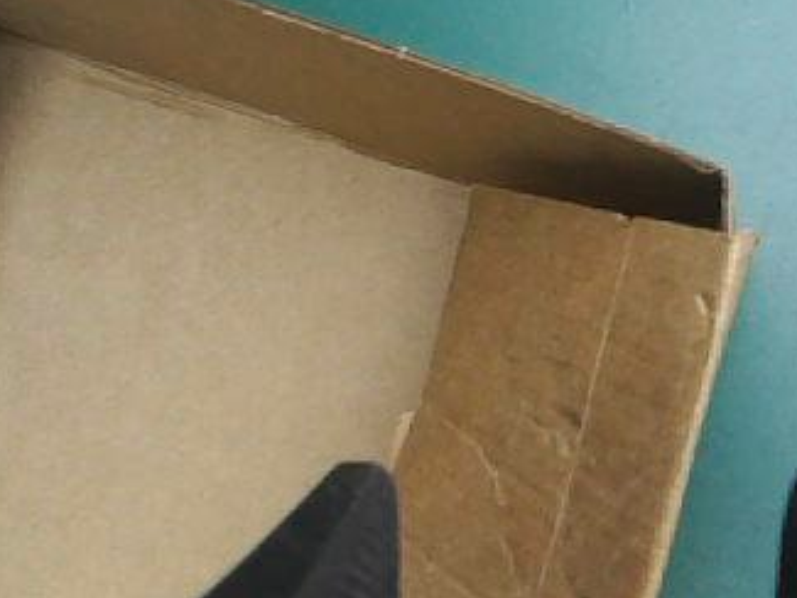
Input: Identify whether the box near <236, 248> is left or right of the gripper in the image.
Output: The answer is left.
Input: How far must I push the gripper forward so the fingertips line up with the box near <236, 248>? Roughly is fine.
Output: Approximately 21 cm.
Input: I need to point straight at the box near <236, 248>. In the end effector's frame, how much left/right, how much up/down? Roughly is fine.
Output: It's 10 cm left and 5 cm down.
